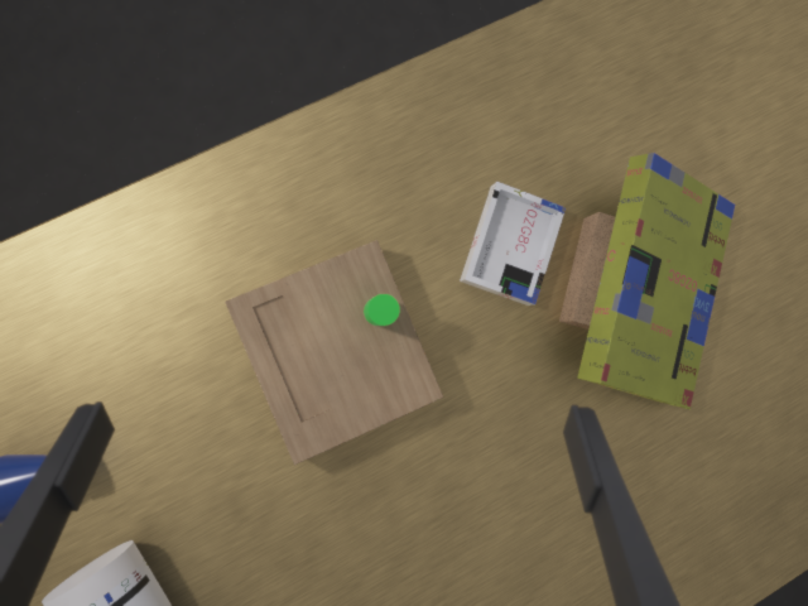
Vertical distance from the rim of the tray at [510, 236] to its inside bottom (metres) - 0.013 meters
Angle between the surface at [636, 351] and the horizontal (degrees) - 23 deg
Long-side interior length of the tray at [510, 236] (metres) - 0.075 meters
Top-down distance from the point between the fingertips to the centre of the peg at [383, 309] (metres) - 0.049 meters
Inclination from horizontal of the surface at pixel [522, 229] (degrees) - 0 deg
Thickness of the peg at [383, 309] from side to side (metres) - 0.021 meters
